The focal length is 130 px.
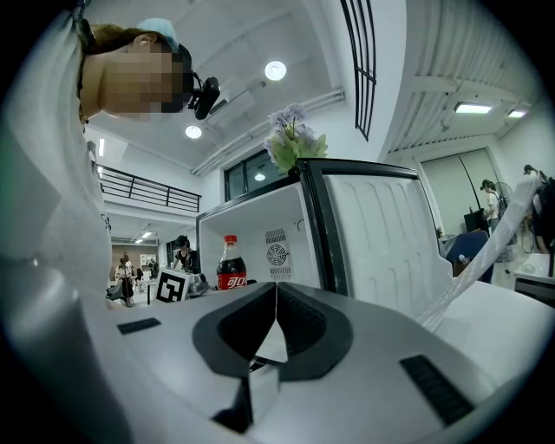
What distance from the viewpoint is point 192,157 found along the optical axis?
4682 millimetres

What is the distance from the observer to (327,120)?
3157 mm

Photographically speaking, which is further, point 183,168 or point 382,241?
point 183,168

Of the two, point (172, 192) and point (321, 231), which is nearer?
point (321, 231)

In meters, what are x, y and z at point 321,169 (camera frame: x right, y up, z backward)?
(0.077, 0.087, -0.220)

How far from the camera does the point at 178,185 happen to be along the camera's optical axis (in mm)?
4218

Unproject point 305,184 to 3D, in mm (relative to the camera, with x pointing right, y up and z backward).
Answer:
(47, 57, -217)

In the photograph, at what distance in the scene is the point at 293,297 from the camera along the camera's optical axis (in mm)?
84

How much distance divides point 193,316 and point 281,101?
16.356 feet

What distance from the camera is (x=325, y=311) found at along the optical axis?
0.061 meters

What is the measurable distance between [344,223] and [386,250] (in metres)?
0.119

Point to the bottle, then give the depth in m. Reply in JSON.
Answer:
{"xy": [230, 265], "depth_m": 0.247}

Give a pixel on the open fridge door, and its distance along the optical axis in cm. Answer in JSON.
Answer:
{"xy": [372, 233], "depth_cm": 21.4}

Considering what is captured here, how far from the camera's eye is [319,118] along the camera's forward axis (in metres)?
3.272

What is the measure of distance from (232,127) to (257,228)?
496.6 cm

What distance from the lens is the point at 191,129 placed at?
10.819ft

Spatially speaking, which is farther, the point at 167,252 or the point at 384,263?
the point at 167,252

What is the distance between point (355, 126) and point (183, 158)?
624.4 centimetres

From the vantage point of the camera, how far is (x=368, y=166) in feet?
0.801
